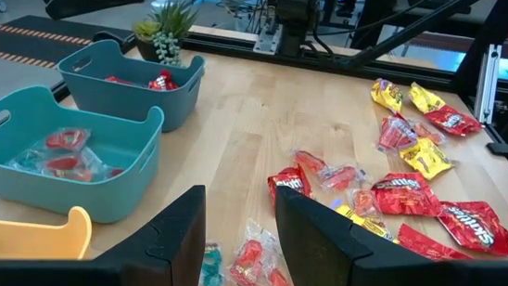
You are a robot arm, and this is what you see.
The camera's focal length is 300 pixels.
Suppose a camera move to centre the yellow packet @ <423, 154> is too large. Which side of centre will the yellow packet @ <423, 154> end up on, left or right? left
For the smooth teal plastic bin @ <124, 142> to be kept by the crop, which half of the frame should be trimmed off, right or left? right
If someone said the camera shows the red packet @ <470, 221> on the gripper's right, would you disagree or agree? agree
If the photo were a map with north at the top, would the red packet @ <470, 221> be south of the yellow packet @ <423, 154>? yes
